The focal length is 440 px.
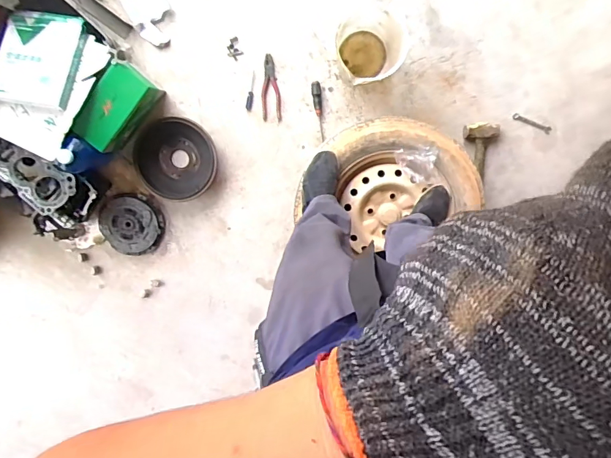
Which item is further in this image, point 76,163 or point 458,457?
point 76,163

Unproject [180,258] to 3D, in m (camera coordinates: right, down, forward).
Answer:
(-0.424, 0.099, 1.486)

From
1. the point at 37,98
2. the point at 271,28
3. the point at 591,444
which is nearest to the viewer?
the point at 591,444

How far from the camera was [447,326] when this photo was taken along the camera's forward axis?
12.8 centimetres

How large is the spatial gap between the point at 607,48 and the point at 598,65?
0.052 meters

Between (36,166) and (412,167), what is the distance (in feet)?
3.601

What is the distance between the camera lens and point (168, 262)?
1491 mm

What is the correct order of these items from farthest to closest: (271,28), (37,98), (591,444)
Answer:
(271,28)
(37,98)
(591,444)

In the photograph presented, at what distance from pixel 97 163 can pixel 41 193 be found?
180 millimetres

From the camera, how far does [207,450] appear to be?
15.7 centimetres

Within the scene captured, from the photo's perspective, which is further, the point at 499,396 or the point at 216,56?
the point at 216,56

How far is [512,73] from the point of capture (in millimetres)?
1354

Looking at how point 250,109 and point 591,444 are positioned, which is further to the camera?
point 250,109

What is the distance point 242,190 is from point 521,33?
3.202 ft

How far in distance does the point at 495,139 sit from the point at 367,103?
1.379ft

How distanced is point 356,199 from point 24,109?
959 millimetres

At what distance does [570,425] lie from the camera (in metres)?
0.102

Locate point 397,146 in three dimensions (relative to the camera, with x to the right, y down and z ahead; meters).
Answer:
(0.259, -0.233, 1.242)

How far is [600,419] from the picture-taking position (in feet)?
0.325

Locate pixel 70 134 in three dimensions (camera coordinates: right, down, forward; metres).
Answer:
(-0.654, -0.263, 1.218)

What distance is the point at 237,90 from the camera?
1377mm

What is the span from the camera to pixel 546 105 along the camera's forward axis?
54.21 inches

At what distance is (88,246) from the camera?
1.497 m
